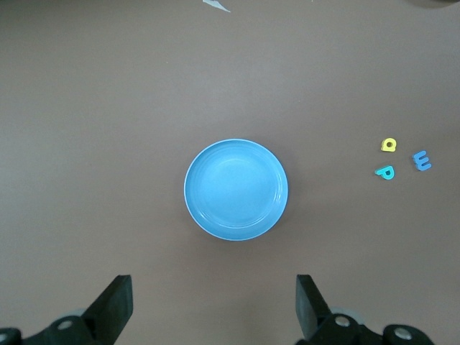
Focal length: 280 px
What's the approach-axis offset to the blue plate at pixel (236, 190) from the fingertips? 386 mm
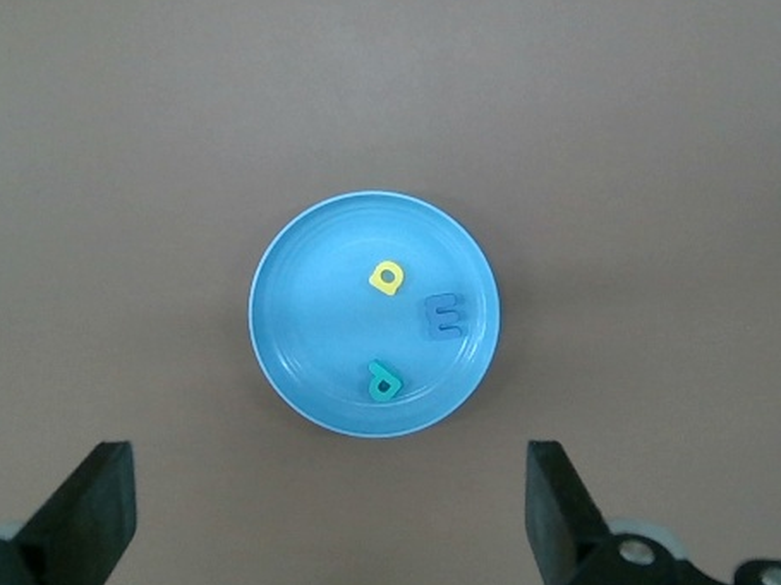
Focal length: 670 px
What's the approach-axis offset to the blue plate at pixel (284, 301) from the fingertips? 372 mm
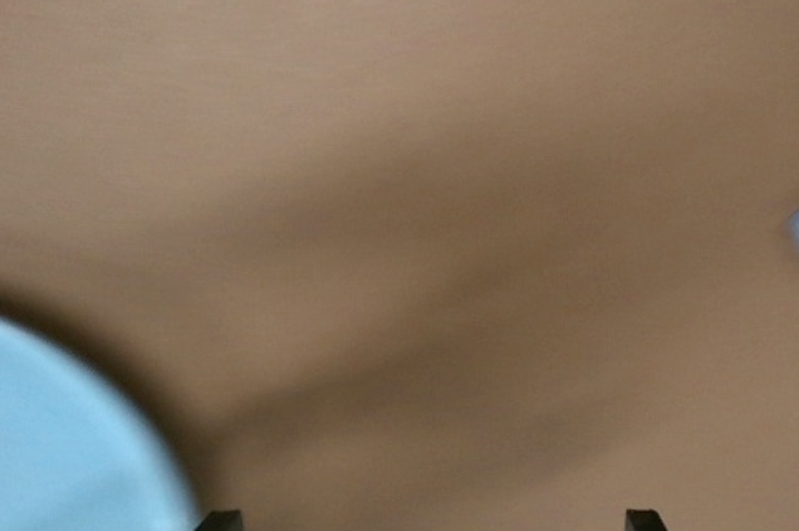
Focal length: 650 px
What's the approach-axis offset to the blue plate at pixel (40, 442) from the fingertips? 58 mm
